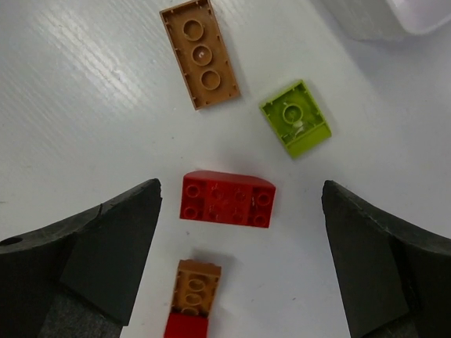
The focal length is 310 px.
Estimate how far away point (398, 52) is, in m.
0.210
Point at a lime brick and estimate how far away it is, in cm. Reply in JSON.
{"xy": [296, 117], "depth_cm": 20.1}
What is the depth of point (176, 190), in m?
0.227
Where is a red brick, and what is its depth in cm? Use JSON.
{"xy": [227, 198], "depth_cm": 21.2}
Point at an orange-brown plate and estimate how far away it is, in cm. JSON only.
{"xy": [200, 52], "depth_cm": 19.7}
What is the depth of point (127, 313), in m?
0.111
